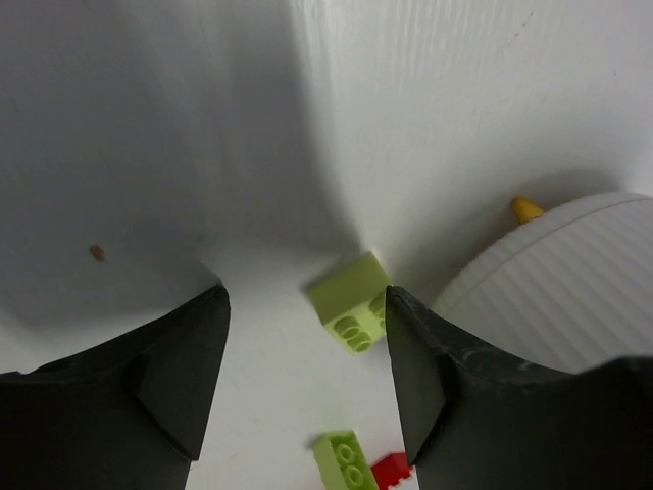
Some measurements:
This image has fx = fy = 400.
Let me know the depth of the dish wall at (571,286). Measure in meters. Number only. 0.143
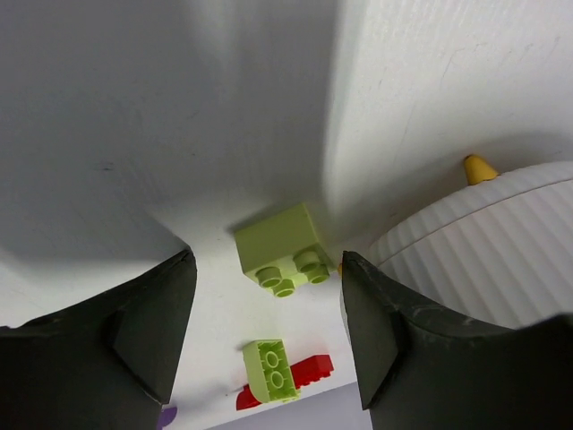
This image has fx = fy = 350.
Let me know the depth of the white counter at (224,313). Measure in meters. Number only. 0.219
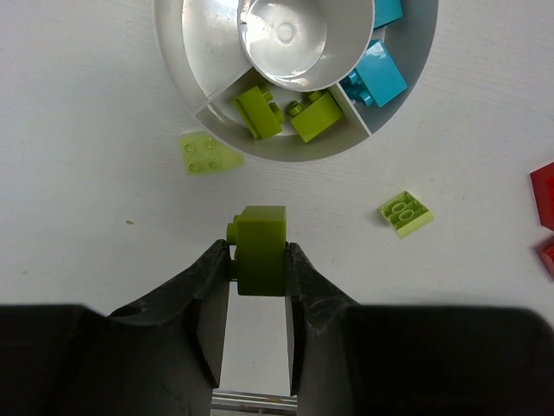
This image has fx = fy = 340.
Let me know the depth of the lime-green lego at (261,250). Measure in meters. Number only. 0.136
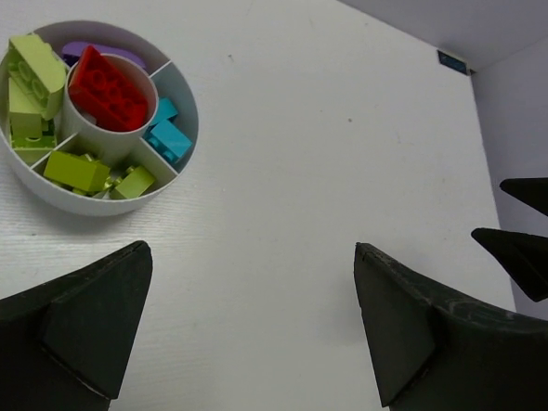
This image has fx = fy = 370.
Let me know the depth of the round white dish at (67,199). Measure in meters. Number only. 0.262
